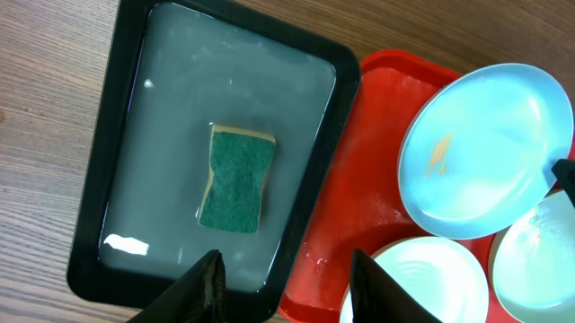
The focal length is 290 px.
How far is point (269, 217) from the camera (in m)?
0.295
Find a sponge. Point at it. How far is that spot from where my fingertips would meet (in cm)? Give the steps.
Where the fingertips would meet: pixel (285, 265), depth ≈ 9.5 cm
Sponge: pixel (243, 148), depth ≈ 24.7 cm
Forward = object depth − fingertip depth = 24.7 − 9.5 = 15.2 cm
Right of the fingertips ≈ -3.7 cm
Down from the fingertips ≈ -4.5 cm
Straight-line distance = √(forward² + right² + down²) = √(15.2² + (-3.7)² + (-4.5)²) = 16.3 cm
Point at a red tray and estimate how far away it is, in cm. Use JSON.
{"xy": [360, 220], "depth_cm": 31.4}
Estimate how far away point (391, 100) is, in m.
0.287
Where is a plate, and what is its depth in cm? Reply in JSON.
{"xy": [490, 134], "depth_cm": 30.5}
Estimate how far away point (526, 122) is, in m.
0.301
